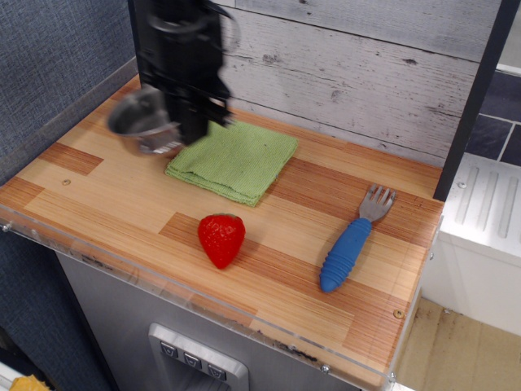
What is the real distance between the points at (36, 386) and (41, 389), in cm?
0.4
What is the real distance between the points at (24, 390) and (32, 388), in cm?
0.4
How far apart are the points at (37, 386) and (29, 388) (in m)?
0.004
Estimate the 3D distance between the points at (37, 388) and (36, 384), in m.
0.002
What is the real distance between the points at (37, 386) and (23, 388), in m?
0.007
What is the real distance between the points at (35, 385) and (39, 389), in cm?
0.4
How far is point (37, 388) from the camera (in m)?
0.26
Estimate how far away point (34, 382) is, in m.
0.26
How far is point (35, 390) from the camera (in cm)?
25.4
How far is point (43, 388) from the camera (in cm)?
25.4
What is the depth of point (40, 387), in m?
0.26
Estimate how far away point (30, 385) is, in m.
0.26
